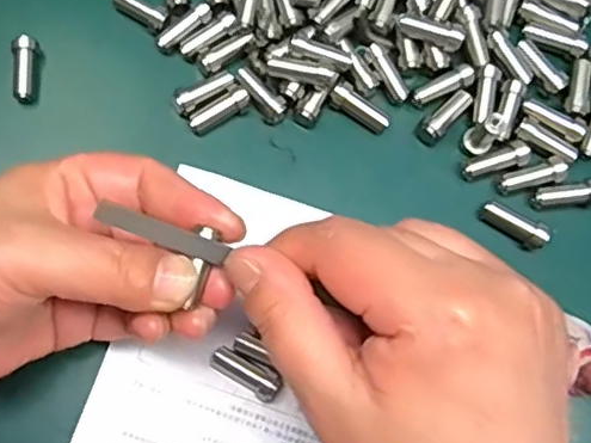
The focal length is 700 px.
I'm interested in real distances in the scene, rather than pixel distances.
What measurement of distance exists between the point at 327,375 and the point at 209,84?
0.145 m

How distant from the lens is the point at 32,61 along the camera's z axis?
0.287 m

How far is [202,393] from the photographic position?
0.881ft

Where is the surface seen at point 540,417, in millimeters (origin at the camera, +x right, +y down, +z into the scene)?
(66, 54, 199)

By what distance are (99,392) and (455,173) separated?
6.72 inches

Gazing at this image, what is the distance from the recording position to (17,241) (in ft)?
0.653

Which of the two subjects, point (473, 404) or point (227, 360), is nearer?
point (473, 404)

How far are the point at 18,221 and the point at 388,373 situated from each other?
0.378 ft

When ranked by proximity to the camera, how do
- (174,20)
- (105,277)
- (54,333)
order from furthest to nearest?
(174,20) → (54,333) → (105,277)

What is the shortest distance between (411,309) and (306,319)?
32 mm

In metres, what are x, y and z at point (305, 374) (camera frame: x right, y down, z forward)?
(0.002, 0.043, 0.200)

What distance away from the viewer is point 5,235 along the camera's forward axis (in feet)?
0.653

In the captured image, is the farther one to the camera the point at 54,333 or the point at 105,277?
the point at 54,333

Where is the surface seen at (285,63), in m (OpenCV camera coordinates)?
(-0.005, -0.065, 0.287)

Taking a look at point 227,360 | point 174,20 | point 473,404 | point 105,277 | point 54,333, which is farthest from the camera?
point 174,20

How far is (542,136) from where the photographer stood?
0.298m

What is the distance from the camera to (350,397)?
194mm

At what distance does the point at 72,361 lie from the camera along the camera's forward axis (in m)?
0.266

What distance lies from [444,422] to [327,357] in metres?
0.035

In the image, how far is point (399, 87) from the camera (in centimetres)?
30.0

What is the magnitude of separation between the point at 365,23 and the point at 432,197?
3.17 inches

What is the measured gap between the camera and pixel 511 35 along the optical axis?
1.037 ft

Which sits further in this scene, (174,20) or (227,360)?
(174,20)
